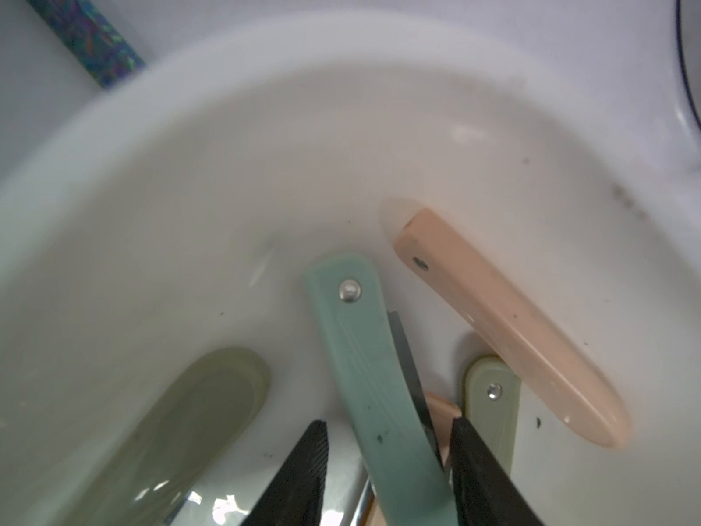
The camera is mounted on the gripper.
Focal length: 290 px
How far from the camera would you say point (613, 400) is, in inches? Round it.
3 in.
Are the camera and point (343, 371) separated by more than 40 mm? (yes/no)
Yes.
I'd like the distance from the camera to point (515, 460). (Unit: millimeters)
109 mm.
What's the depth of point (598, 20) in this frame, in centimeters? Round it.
11 cm.
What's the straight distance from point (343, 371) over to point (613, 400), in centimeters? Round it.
9 cm.
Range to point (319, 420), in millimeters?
93 mm.
